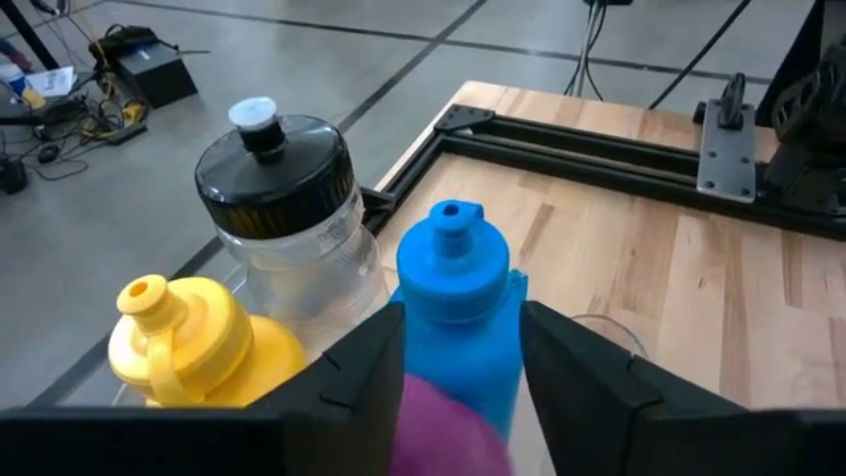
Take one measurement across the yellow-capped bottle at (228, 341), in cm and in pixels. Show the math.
Physical size ≈ 7.8 cm
Edges: (109, 341), (299, 341)
Size in pixels = 299 - 109 = 190 px
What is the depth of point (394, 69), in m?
2.63
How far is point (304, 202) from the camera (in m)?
0.17
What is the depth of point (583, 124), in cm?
54.7
